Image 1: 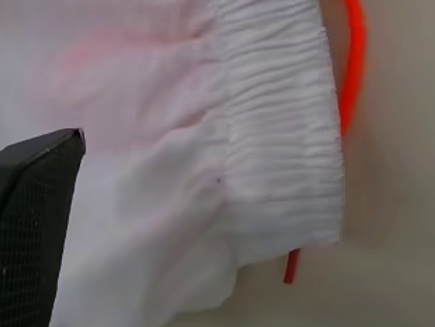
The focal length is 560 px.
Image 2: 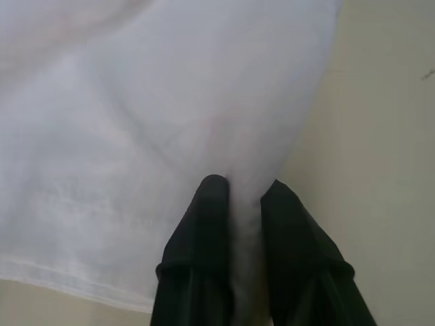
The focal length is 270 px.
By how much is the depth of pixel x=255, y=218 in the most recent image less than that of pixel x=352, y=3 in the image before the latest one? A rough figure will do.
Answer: 84 millimeters
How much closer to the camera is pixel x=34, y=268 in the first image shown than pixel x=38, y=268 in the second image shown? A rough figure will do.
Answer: 24 millimeters
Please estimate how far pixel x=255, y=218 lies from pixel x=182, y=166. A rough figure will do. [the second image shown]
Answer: 41 millimeters
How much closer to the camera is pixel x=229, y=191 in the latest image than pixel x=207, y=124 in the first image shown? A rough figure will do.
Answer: 57 millimeters
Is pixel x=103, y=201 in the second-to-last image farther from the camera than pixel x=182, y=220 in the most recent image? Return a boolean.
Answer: true
